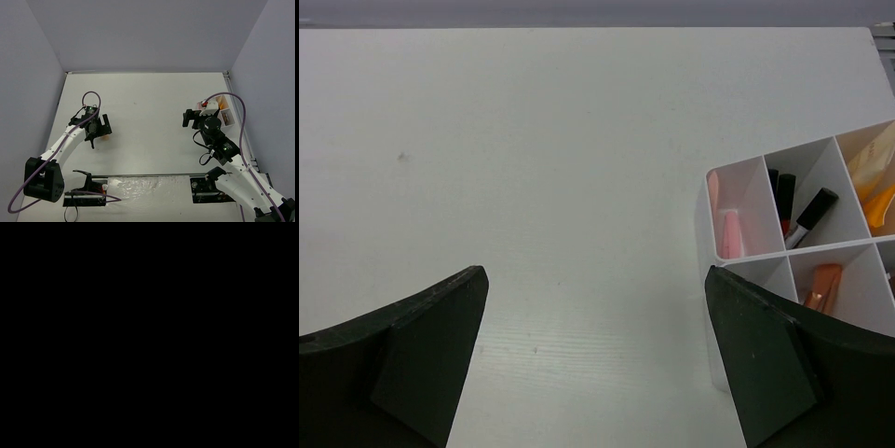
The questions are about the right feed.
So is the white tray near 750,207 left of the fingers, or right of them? Right.
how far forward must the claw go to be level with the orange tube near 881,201 About 105 millimetres.
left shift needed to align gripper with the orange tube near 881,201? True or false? False.
